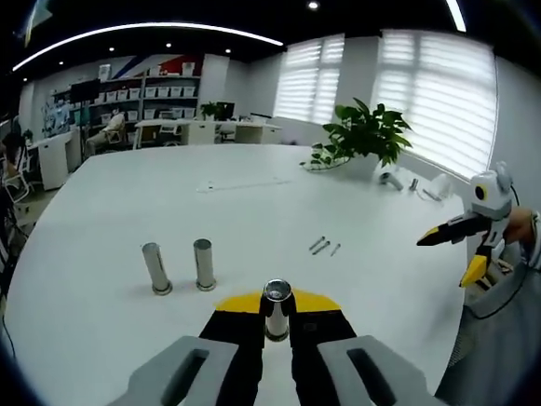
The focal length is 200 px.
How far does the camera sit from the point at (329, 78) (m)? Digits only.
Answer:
2.757
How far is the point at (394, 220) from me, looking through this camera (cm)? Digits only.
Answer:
47.3
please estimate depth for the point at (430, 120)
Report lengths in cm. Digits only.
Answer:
158.4
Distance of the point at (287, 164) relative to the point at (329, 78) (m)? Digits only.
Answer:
2.902
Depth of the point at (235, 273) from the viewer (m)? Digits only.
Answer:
0.246
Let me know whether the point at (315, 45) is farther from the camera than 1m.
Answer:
yep
